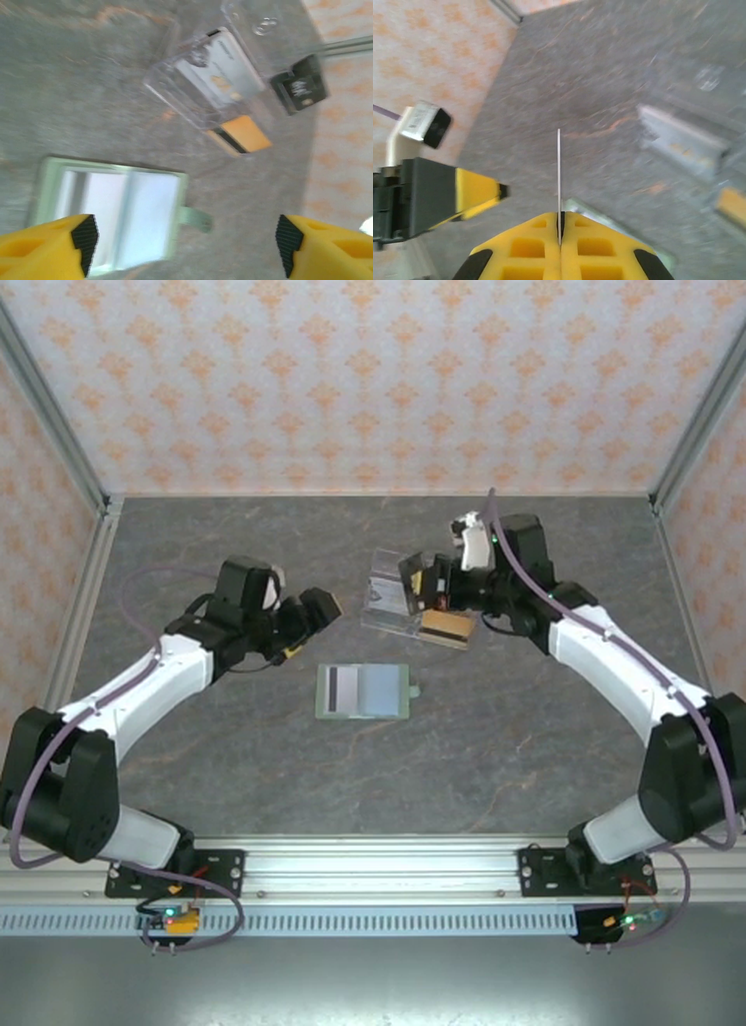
In tool coordinates, the vertical delta from the gripper's pointing axis to the silver card seen at (x=225, y=73) is 3.1 cm up.
Aligning the TCP with the silver card seen at (x=225, y=73) requires a shift to the right.
The estimated depth of the silver card seen at (x=225, y=73) from the camera is 23.5 cm.
